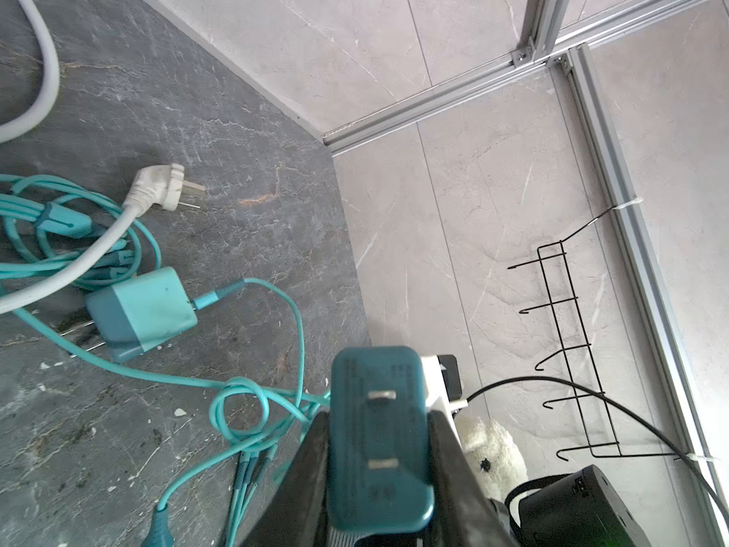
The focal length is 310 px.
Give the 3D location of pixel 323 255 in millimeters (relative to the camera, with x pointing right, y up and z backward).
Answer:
(-64, 28, -491)

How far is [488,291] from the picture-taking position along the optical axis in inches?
22.66

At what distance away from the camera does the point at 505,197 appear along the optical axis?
0.557 meters

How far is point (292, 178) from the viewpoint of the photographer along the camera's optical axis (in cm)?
45.6

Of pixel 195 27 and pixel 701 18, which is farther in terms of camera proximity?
pixel 701 18

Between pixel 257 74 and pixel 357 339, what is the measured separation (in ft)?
1.358

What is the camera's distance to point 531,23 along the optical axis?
457 millimetres

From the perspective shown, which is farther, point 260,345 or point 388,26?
point 388,26

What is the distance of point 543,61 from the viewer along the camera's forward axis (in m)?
0.513

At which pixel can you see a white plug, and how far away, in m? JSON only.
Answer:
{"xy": [162, 187], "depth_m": 0.233}

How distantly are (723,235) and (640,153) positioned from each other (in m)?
0.174

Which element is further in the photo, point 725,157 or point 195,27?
point 725,157

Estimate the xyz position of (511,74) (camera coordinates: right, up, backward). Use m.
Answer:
(0.270, 0.341, -0.529)

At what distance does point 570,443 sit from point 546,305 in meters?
0.236

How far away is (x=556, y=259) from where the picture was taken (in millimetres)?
535

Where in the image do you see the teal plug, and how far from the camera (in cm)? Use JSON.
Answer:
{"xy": [377, 473], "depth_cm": 7.8}

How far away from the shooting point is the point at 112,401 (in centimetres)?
19.9

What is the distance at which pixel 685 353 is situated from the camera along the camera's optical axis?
46.1cm

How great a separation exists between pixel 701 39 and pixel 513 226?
397 mm
